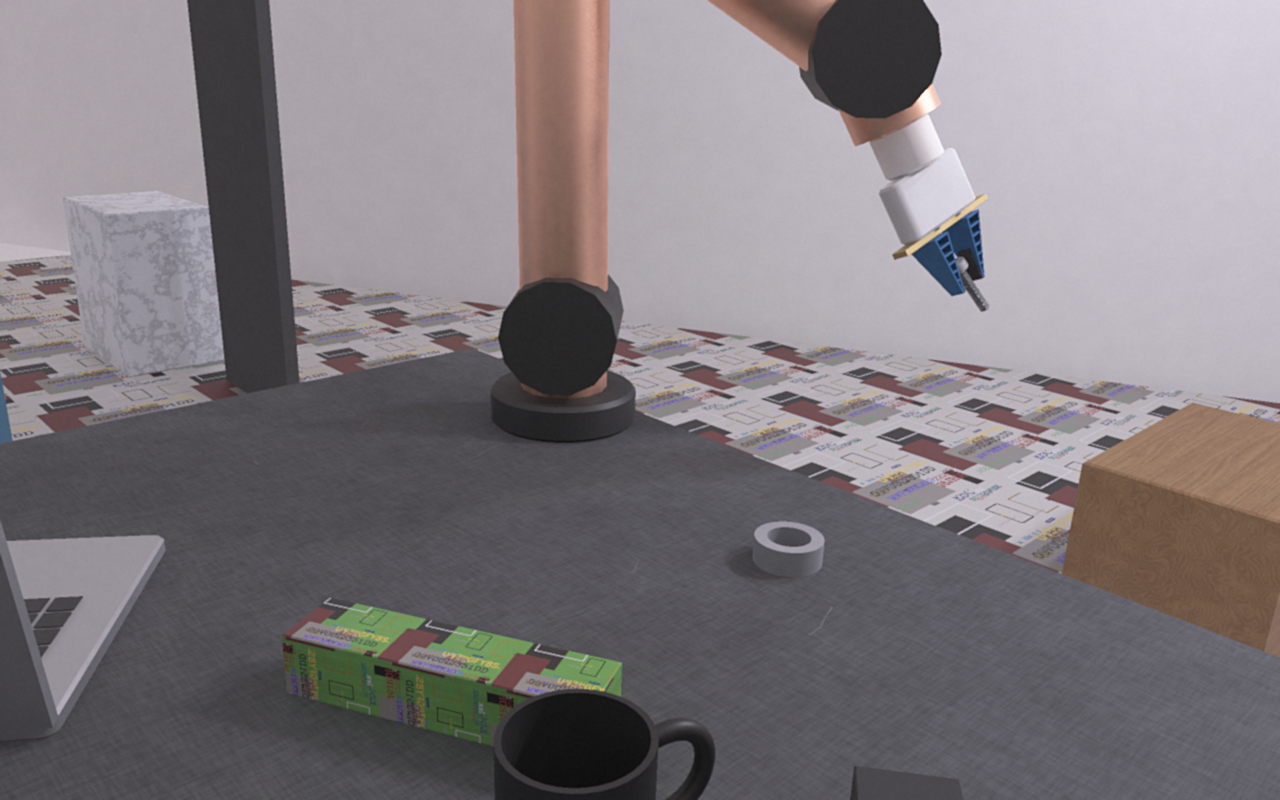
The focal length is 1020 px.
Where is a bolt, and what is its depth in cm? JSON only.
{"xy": [970, 285], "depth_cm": 95.3}
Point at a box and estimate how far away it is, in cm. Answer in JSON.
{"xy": [428, 669], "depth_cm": 53.5}
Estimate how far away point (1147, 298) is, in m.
3.132
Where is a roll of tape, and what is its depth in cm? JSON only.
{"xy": [785, 557], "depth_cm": 71.7}
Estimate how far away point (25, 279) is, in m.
4.084
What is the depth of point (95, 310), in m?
3.075
